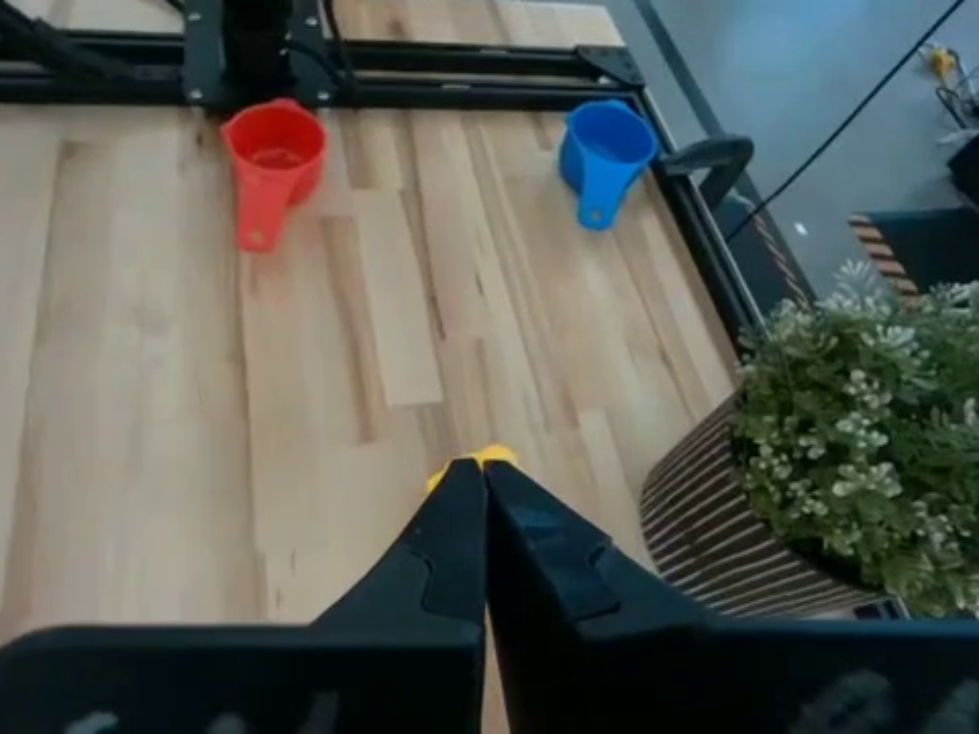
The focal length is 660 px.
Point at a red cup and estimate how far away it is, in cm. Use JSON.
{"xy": [272, 133], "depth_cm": 53.7}
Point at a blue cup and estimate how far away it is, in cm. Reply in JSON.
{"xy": [612, 143], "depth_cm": 59.7}
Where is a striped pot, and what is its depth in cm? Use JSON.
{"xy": [720, 557], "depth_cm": 37.4}
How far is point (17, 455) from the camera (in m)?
0.404
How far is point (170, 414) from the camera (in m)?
0.434
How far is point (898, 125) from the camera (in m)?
2.335
